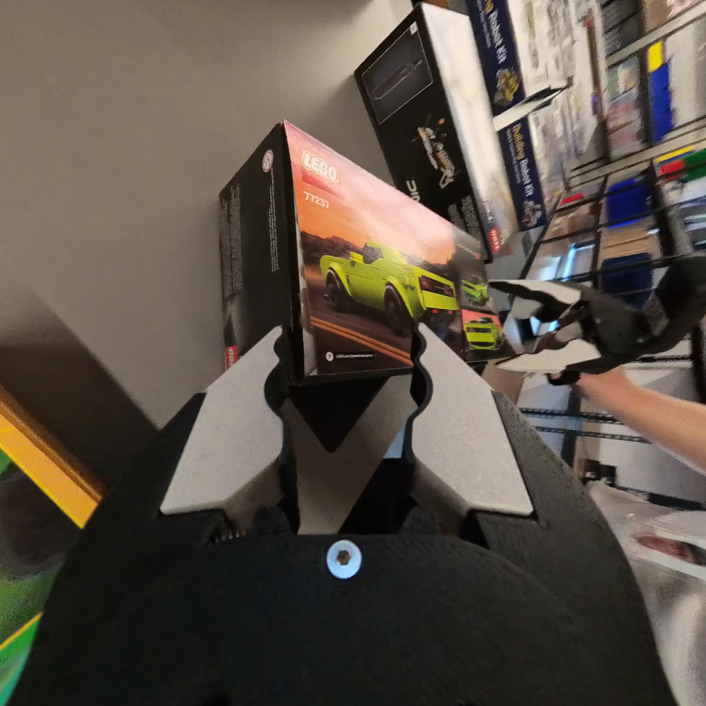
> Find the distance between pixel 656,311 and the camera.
Approx. 298 millimeters.
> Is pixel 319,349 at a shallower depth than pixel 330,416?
Yes.
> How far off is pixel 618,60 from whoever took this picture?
Approx. 3949 millimeters.
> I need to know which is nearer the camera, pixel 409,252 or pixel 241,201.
Pixel 241,201.
